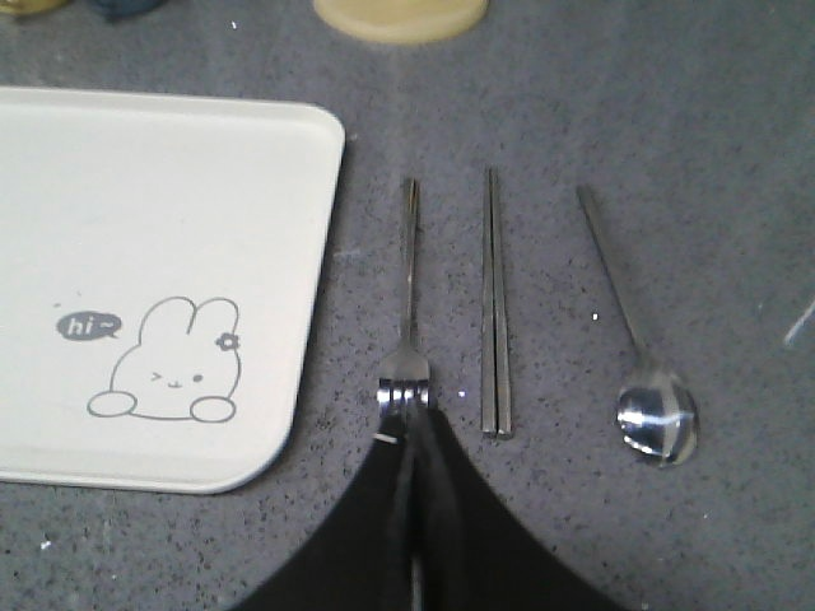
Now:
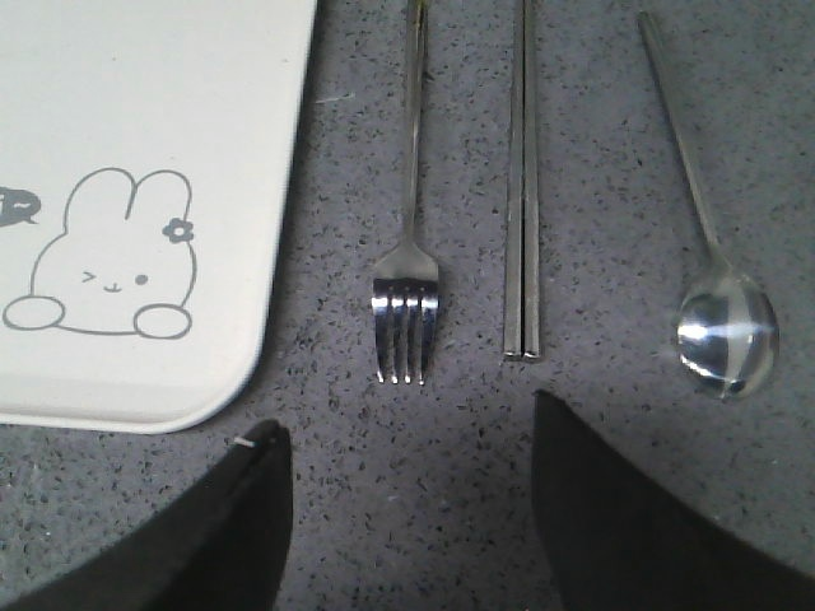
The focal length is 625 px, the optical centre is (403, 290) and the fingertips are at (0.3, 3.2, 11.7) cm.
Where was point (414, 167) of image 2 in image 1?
[409, 293]
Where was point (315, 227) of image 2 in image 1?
[333, 338]
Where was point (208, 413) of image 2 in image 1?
[247, 478]
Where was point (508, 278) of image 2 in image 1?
[484, 374]
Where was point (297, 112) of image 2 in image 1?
[321, 254]
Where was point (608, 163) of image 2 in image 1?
[559, 290]
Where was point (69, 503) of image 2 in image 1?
[132, 552]
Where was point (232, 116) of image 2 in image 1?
[271, 259]
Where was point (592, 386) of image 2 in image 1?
[554, 457]
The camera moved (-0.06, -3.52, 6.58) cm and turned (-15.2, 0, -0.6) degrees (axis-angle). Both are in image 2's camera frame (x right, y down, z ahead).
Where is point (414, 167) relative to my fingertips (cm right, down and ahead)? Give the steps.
Same point in image 1: (409, 293)
Lens distortion: small
Without the rotation = (409, 293) rotated by (15.2, 0, 0.6) degrees = (410, 123)
Shift in y = 123 - 167 = -44 px
Pixels from centre = 123 - 290 = -167 px
Depth = (focal length * move down - pixels from centre * move ahead) / shift = (625 * (-3.52) - (-167) * 6.58) / (-44) = (-2200 - (-1098.86)) / (-44) = -1101.14 / (-44) = 25.0 cm
Right of the camera = (x - centre x) * depth / focal length = (414 - 403) * 25.0 / 625 = 0.4 cm
Down from the camera = (y - centre y) * depth / focal length = (167 - 290) * 25.0 / 625 = -4.9 cm
Offset = (right, down, depth) - fingertips = (0.4, -4.9, 25.0) - (0.3, 3.2, 11.7) = (0.1, -8.1, 13.3) cm
Between the fingers? no
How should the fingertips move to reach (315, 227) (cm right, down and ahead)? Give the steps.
Same point in image 1: (333, 338)
Lens distortion: small
Without the rotation = (333, 338) rotated by (15.2, 0, 0.6) degrees = (332, 170)
Shift in y = 170 - 227 = -57 px
Pixels from centre = 170 - 290 = -120 px
Depth = (focal length * move down - pixels from centre * move ahead) / shift = (625 * (-3.52) - (-120) * 6.58) / (-57) = (-2200 - (-789.6)) / (-57) = -1410.4 / (-57) = 24.7 cm
Right of the camera = (x - centre x) * depth / focal length = (315 - 403) * 24.7 / 625 = -3.5 cm
Down from the camera = (y - centre y) * depth / focal length = (227 - 290) * 24.7 / 625 = -2.5 cm
Offset = (right, down, depth) - fingertips = (-3.5, -2.5, 24.7) - (0.3, 3.2, 11.7) = (-3.8, -5.7, 13.0) cm
Between the fingers? no
